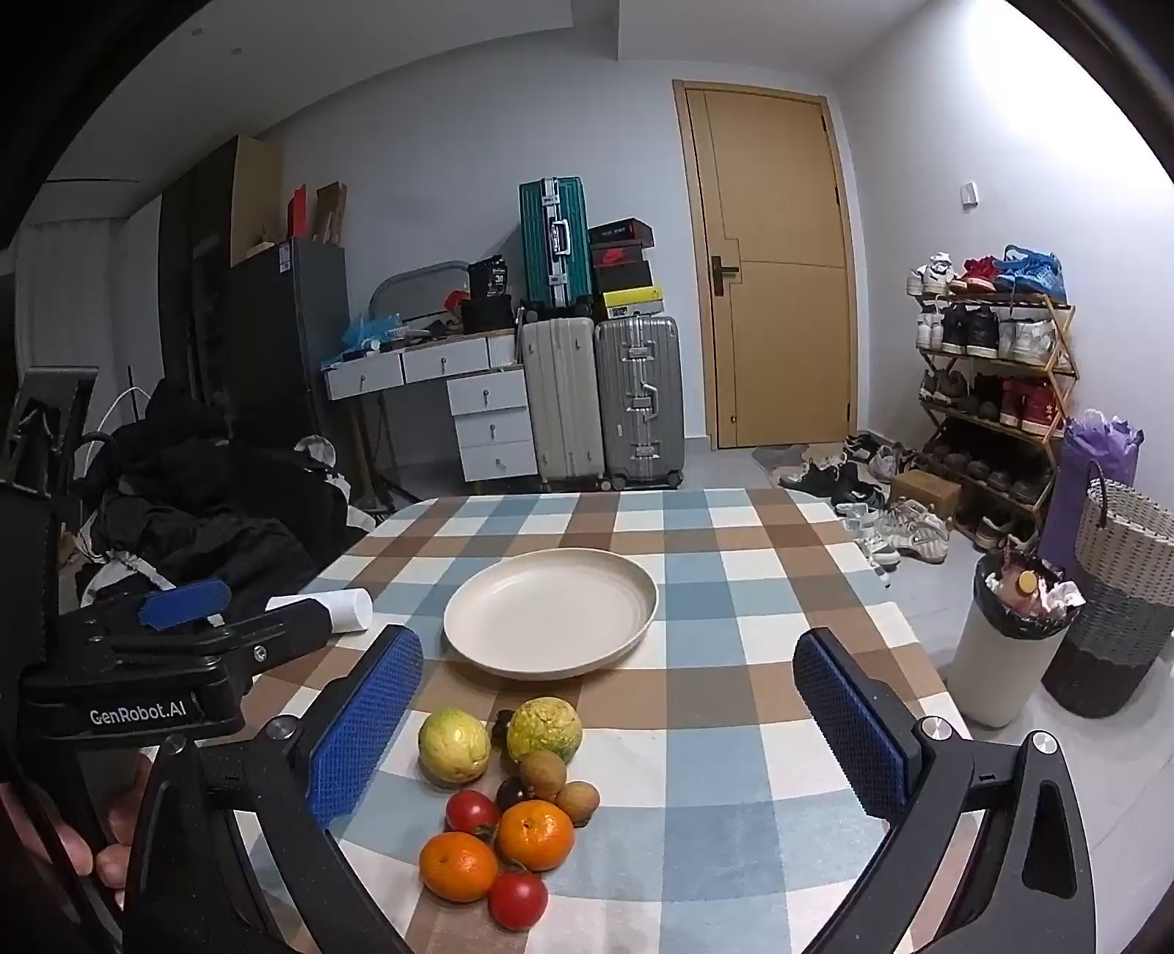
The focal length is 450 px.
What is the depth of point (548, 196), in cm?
162.3
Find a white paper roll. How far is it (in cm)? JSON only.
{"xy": [348, 607], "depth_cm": 40.9}
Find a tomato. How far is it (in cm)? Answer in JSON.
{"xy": [523, 886], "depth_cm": 16.7}
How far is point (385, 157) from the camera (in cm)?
184.0
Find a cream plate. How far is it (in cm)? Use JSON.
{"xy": [548, 614], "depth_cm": 44.4}
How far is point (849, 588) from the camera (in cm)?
43.3
